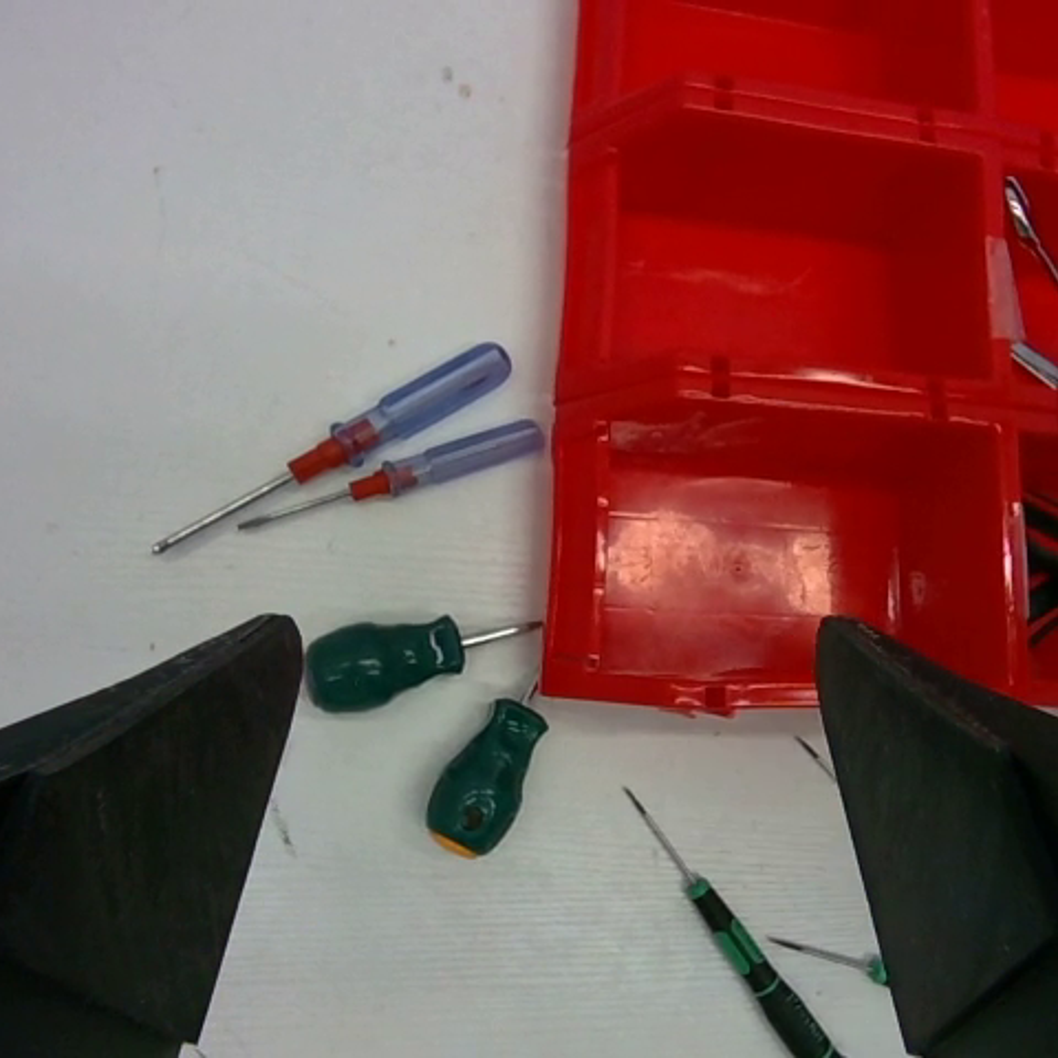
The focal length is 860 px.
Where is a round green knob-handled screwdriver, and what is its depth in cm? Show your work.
Pixel: (477, 799)
Edge pixels: (448, 847), (530, 709)
Span in pixels = √((530 - 448)² + (847 - 709)²) = 161 px
Actual span ≈ 5.9 cm
Distance from the camera = focal length × actual span / span in pixels = 860 × 5.9 / 161 = 31.5 cm
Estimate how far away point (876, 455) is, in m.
0.363
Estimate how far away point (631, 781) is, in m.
0.363
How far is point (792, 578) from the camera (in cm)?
38.9
